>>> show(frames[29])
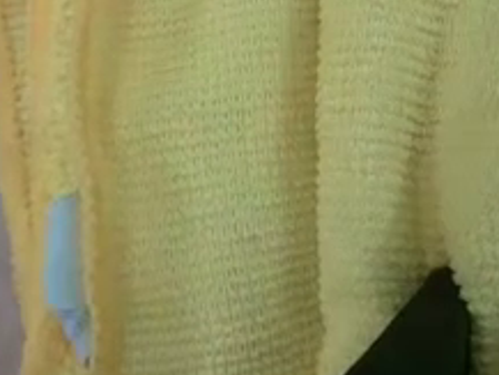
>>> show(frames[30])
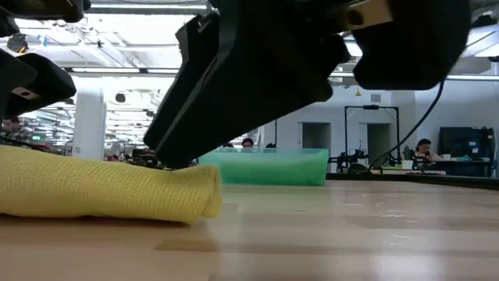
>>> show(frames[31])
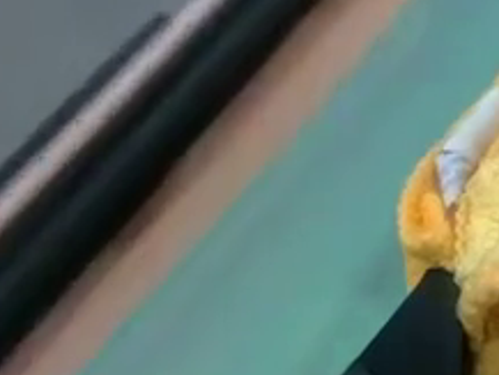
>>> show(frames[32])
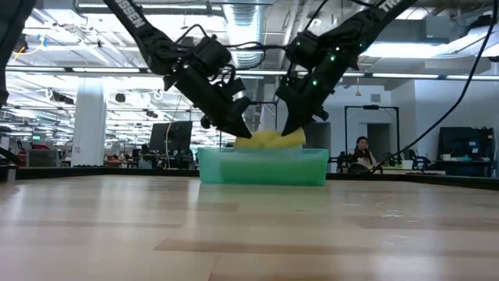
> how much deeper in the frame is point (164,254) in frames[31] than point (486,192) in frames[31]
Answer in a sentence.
That's about 14.3 centimetres.
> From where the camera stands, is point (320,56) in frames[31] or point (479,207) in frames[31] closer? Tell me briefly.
Point (479,207) in frames[31], it seems.
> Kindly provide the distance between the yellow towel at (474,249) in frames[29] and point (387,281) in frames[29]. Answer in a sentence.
My estimate is 1.7 centimetres.
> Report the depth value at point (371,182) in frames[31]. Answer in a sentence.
That's 23.7 centimetres.
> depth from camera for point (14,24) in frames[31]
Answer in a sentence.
Point (14,24) in frames[31] sits about 171.1 centimetres away.
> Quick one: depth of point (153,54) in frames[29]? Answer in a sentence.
I'd say 13.3 centimetres.
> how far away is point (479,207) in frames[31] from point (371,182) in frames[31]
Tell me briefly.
Roughly 14.0 centimetres.
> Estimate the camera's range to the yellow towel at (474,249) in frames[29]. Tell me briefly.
Looks like 9.7 centimetres.
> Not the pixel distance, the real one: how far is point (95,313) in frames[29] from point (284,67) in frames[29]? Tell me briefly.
~5.1 centimetres
